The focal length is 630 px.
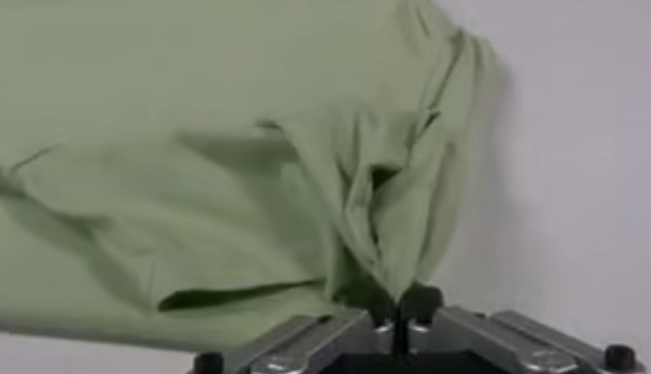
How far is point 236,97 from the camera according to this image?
34.4cm

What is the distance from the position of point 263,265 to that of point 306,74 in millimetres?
141

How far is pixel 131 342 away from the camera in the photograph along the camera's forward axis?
0.26 metres

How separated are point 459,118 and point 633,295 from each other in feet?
0.40

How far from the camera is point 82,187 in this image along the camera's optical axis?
0.28 metres

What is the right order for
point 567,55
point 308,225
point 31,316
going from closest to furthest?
point 31,316 → point 308,225 → point 567,55

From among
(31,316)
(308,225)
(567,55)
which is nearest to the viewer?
(31,316)

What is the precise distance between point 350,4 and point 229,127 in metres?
0.16

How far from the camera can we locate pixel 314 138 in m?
0.28

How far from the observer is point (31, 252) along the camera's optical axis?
0.861 feet

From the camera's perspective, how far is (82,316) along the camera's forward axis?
0.26 metres

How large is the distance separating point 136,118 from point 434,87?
0.522 ft

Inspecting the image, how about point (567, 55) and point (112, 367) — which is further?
point (567, 55)

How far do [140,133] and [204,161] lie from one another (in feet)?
0.14

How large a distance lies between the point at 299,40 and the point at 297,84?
51mm

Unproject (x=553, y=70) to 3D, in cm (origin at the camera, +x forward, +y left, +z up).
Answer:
(37.6, -14.2, 7.2)

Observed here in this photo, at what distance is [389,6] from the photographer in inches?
16.49

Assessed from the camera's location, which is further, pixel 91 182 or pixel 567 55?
pixel 567 55

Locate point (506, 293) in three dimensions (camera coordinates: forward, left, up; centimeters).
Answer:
(24.8, -7.3, -4.3)

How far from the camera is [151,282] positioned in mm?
255

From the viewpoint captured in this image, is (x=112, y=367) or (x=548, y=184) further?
(x=548, y=184)

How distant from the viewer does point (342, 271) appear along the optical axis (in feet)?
0.82

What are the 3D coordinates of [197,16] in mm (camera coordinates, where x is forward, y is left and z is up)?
(415, 84, 112)
